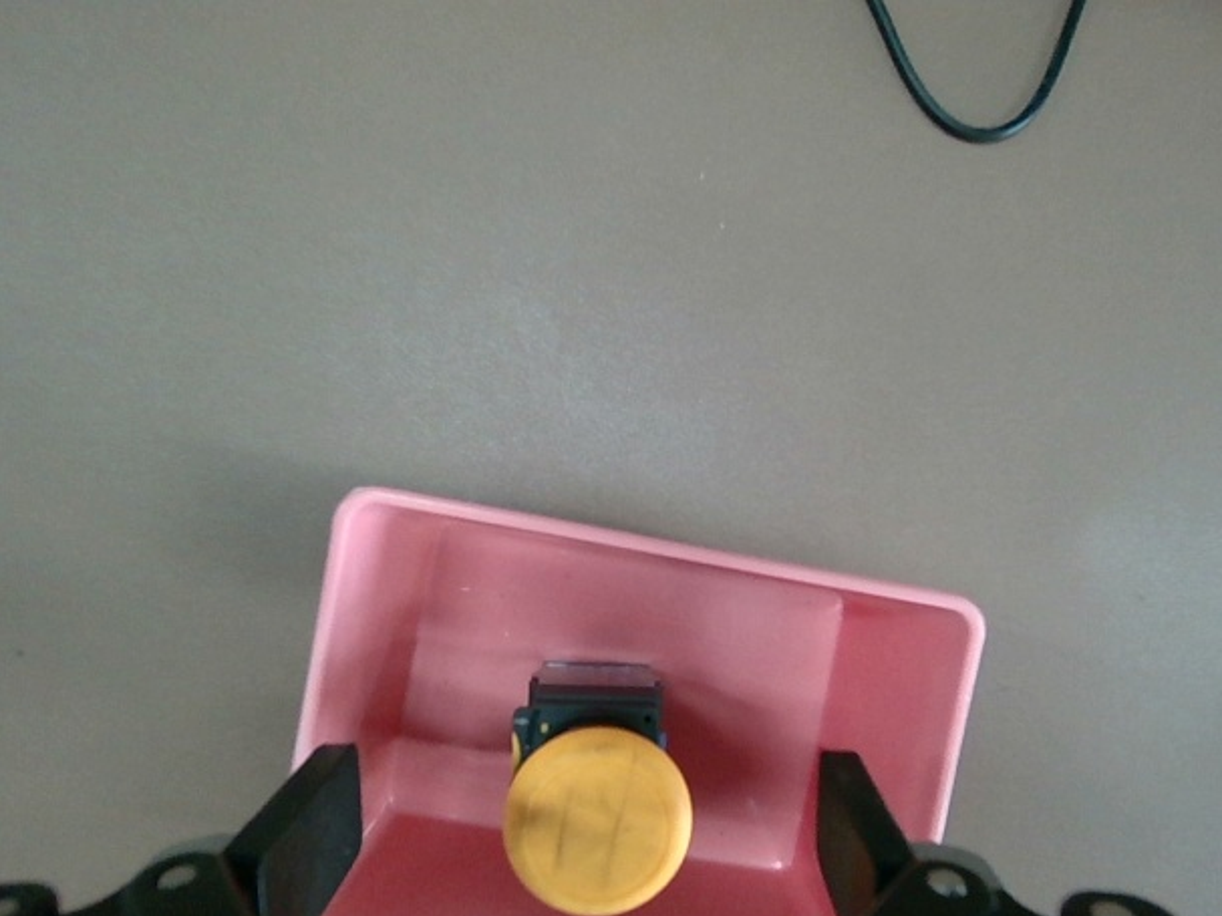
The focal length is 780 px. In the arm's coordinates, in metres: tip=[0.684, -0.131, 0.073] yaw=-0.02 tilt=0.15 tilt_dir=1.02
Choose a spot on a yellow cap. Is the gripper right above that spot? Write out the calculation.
Yellow cap: pixel (596, 818)
Where the gripper would land: (596, 769)
Offset right in the image ≈ 0.000 m
Offset up in the image ≈ -0.008 m
Image right, in the arm's axes = (cos(yaw), sin(yaw)) = (cos(-0.02), sin(-0.02)) = (1.000, -0.020)
Image up, in the arm's axes = (-sin(yaw), cos(yaw)) = (0.020, 1.000)
Move = offset right × image right + offset up × image up = 0.000 × (1.000, -0.020) + (-0.008) × (0.020, 1.000) = (0.000, -0.008) m
Target = tip + move = (0.684, -0.131) + (0.000, -0.008) = (0.684, -0.139) m
Distance to move = √(0.000² + (-0.008)²) = 0.008 m
Lined up (within 0.02 m)? 0.008 < 0.02, so yes
